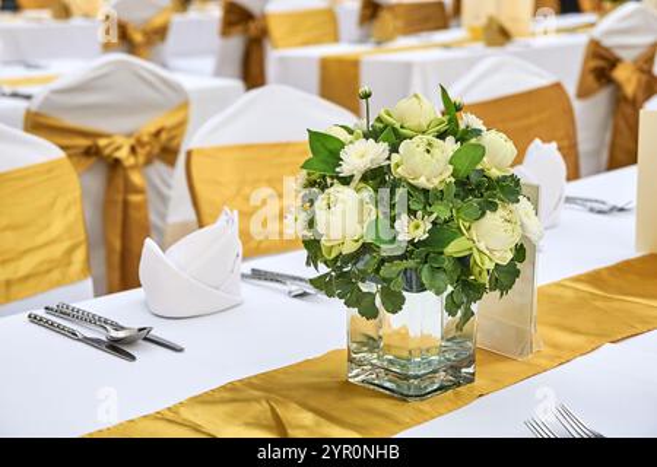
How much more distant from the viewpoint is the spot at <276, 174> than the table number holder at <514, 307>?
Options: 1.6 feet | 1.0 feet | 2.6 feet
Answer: 2.6 feet
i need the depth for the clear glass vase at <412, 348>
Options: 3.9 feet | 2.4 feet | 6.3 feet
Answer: 6.3 feet
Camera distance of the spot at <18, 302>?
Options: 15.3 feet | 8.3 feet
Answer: 8.3 feet
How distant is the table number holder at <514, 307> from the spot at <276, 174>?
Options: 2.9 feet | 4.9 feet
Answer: 2.9 feet
